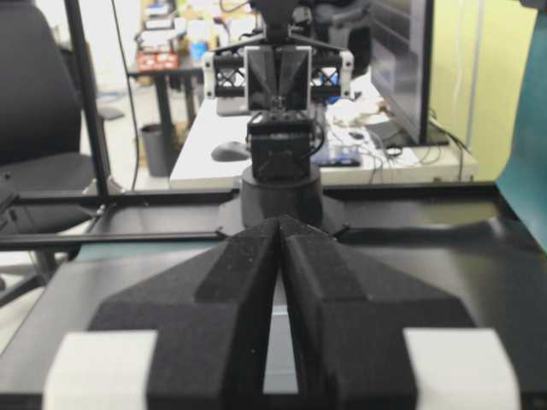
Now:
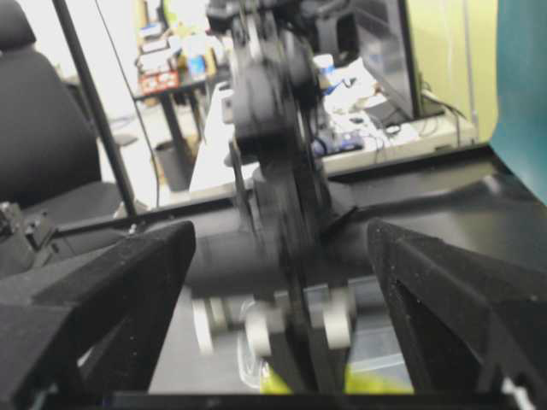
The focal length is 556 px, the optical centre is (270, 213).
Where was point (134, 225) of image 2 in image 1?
[103, 206]
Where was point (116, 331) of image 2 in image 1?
on the gripper
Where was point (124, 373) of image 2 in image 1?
on the gripper
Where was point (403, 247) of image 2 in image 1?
on the gripper
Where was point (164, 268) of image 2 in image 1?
on the gripper
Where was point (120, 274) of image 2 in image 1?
on the gripper
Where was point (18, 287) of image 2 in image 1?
on the gripper
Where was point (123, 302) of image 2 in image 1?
on the gripper
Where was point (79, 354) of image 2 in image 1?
on the gripper
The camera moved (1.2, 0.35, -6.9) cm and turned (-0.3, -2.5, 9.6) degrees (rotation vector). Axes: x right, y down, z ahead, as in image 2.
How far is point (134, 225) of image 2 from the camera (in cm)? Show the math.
Match in image 1: (103, 206)
Lens distortion: small
With the camera's turn undone = (103, 206) rotated by (0.3, 2.5, -9.6) degrees = (130, 229)
Shift in x = 130 - 134 = -4 px, too small to triangulate
Depth by eye: about 87.7 cm
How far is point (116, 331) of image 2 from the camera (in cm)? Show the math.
Match in image 1: it moves with the camera, so can't triangulate
Depth by eye: about 12.2 cm
